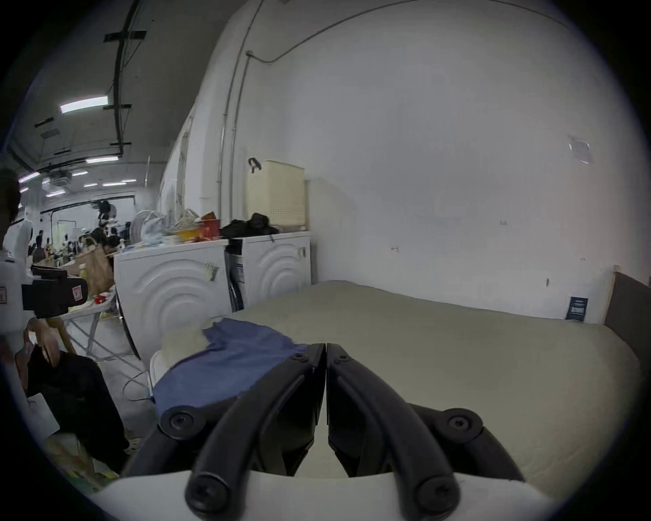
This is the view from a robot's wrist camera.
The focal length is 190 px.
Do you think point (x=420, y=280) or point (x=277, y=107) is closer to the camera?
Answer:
Point (x=420, y=280) is the nearer one.
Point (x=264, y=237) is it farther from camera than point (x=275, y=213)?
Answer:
no
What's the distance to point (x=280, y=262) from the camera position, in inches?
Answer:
Point (x=280, y=262) sits about 45.9 inches away.
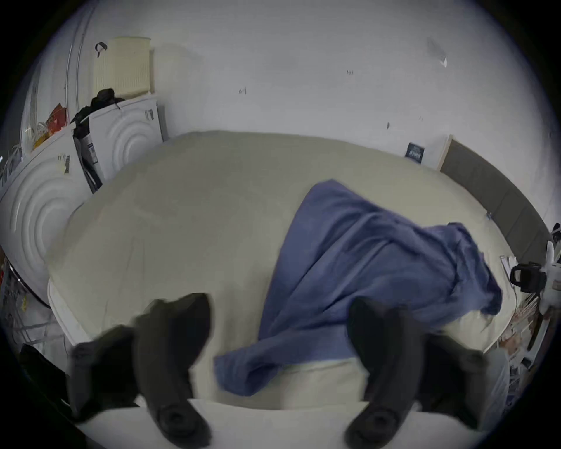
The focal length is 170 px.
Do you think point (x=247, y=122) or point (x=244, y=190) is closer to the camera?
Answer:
Point (x=244, y=190) is the nearer one.
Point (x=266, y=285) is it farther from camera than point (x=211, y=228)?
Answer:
no
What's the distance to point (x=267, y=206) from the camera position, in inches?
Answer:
Point (x=267, y=206) sits about 13.3 inches away.
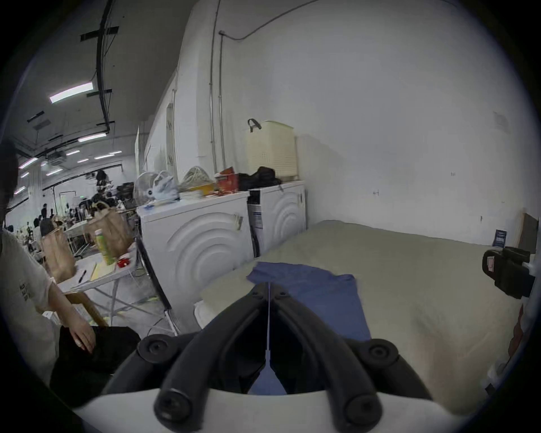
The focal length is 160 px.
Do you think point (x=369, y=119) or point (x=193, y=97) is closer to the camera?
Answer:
Point (x=369, y=119) is the nearer one.
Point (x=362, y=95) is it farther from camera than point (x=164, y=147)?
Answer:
no
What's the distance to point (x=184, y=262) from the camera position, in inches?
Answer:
Point (x=184, y=262) sits about 23.9 inches away.
